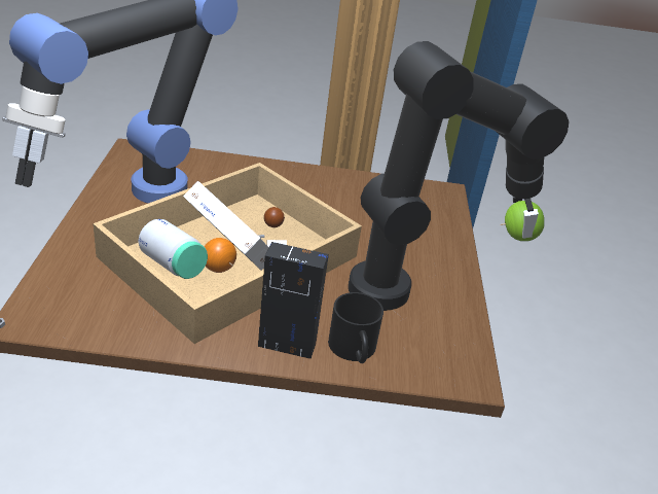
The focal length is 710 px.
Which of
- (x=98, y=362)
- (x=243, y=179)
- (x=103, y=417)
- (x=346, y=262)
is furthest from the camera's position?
(x=103, y=417)

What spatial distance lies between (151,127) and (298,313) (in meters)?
0.549

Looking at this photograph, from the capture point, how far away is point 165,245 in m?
1.256

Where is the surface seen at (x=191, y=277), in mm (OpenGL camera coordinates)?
(-246, -54, -1271)

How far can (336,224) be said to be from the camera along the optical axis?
141.7cm

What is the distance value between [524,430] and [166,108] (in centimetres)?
131.3

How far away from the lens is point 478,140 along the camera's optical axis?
2528 mm

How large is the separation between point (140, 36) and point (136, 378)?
1.043 metres

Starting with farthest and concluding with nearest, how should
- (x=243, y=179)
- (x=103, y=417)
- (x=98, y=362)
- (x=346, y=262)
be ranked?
1. (x=103, y=417)
2. (x=243, y=179)
3. (x=346, y=262)
4. (x=98, y=362)

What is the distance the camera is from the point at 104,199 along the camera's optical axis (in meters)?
1.488

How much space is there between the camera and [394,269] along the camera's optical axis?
1274 mm

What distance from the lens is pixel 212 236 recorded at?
1.421m

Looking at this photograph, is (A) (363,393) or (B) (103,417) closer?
(A) (363,393)

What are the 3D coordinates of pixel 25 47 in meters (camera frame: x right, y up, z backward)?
(-0.501, 0.328, -1.171)

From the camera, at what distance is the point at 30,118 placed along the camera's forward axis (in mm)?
1230

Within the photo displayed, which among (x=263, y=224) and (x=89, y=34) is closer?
(x=89, y=34)

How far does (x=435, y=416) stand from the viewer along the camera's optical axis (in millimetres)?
1998

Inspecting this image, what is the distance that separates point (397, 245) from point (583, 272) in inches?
64.98

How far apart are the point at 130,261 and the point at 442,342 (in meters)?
0.563

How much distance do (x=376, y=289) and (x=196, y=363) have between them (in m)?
0.352

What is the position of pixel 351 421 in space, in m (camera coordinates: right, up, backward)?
(0.061, -0.478, -1.948)

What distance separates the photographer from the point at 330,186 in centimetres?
163.7
